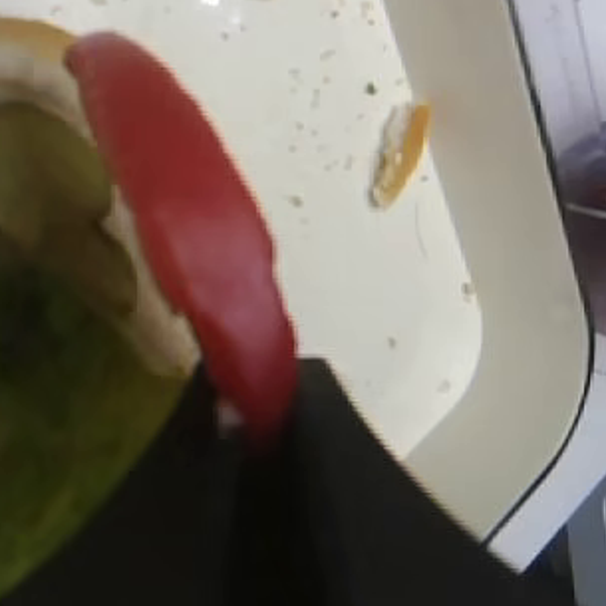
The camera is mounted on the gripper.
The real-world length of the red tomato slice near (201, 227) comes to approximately 4.6 cm.
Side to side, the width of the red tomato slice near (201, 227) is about 1.2 cm.
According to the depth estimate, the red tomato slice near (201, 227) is 9.5 cm from the camera.
